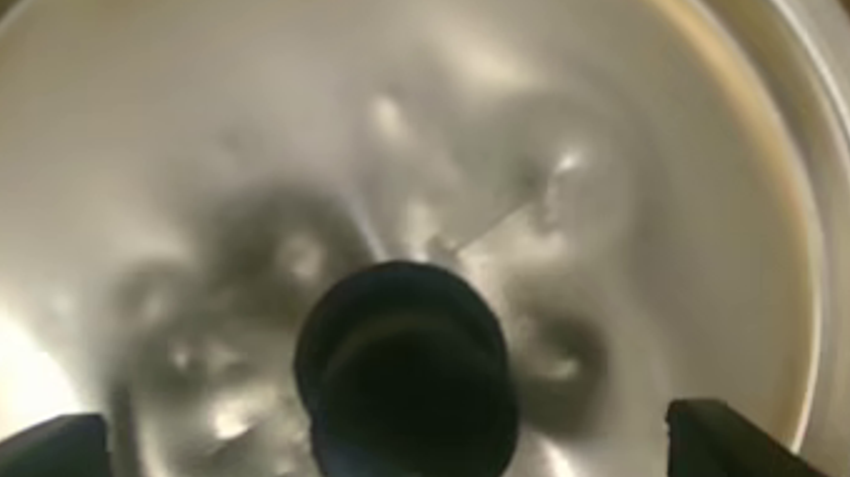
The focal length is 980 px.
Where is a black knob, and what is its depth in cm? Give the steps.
Position in the image: (406, 395)
Endpoints: (307, 415), (510, 370)
Size in pixels = sqrt((510 - 307)**2 + (415 - 370)**2) = 208 px
Physical size ~ 2.3 cm
Distance from the camera = focal length * physical size / size in pixels = 980 * 2.3 / 208 = 10.8 cm
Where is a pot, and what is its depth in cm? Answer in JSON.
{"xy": [688, 183], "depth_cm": 14.0}
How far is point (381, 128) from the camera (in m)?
0.128
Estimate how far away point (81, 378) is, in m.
0.126
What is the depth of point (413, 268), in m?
0.126
